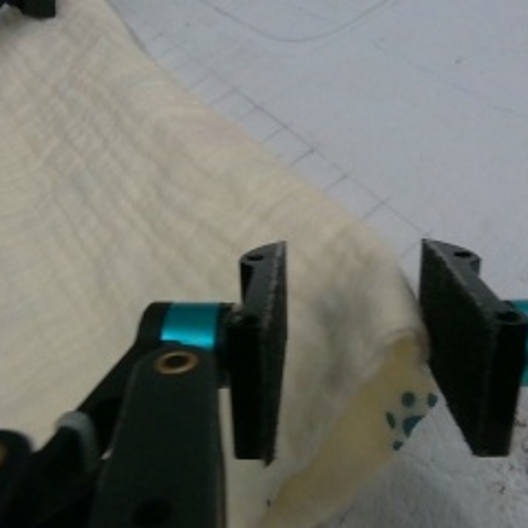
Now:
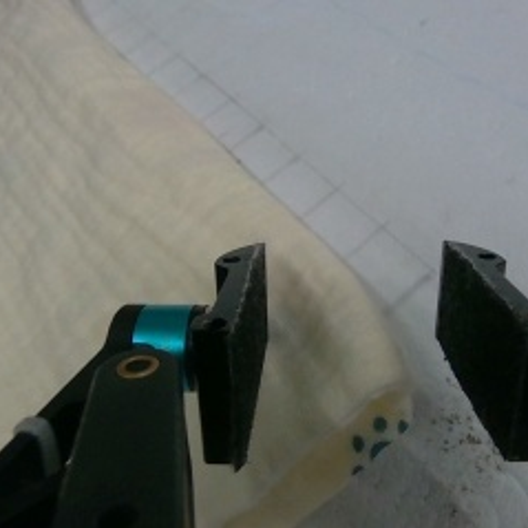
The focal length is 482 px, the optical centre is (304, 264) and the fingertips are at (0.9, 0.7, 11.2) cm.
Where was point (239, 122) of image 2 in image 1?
[293, 145]
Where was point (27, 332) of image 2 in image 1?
[101, 324]
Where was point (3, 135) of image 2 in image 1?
[81, 156]
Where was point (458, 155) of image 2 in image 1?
[495, 173]
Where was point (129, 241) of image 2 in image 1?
[197, 242]
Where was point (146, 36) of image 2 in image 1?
[207, 74]
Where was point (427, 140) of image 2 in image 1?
[466, 160]
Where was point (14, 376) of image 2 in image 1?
[89, 362]
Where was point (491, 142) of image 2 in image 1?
[525, 162]
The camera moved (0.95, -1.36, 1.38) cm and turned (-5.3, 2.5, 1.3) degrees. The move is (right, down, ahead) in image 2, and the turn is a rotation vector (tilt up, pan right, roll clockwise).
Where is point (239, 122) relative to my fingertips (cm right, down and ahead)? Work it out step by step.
Match in image 1: (293, 145)
Lens distortion: small
With the camera's turn undone = (293, 145) rotated by (5.3, -2.5, -1.3) degrees = (268, 97)
Parallax in x = 268 - 239 = 29 px
Pixels from centre = 268 - 304 = -36 px
Depth = (focal length × move right - pixels from centre × move ahead) / parallax = (482 × 0.95 - (-36) × 1.38) / 29 = (457.9 - (-49.68)) / 29 = 507.58 / 29 = 17.5 cm
Right of the camera = (x - centre x) × depth / focal length = (239 - 304) × 17.5 / 482 = -2.4 cm
Down from the camera = (y - centre y) × depth / focal length = (122 - 264) × 17.5 / 482 = -5.2 cm
From the fingertips = (right, down, depth) - fingertips = (-2.4, -5.2, 17.5) - (0.9, 0.7, 11.2) = (-3.3, -5.9, 6.3) cm
Between the fingers? no
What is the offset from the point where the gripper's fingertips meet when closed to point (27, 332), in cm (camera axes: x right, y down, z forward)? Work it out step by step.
Match in image 1: (101, 324)
Lens distortion: small
With the camera's turn undone = (101, 324) rotated by (5.3, -2.5, -1.3) degrees = (78, 285)
Parallax in x = 78 - 27 = 51 px
Pixels from centre = 78 - 304 = -226 px
Depth = (focal length × move right - pixels from centre × move ahead) / parallax = (482 × 0.95 - (-226) × 1.38) / 51 = (457.9 - (-311.88)) / 51 = 769.78 / 51 = 15.1 cm
Right of the camera = (x - centre x) × depth / focal length = (27 - 304) × 15.1 / 482 = -8.7 cm
Down from the camera = (y - centre y) × depth / focal length = (332 - 264) × 15.1 / 482 = 2.1 cm
From the fingertips = (right, down, depth) - fingertips = (-8.7, 2.1, 15.1) - (0.9, 0.7, 11.2) = (-9.6, 1.4, 3.9) cm
Between the fingers? no
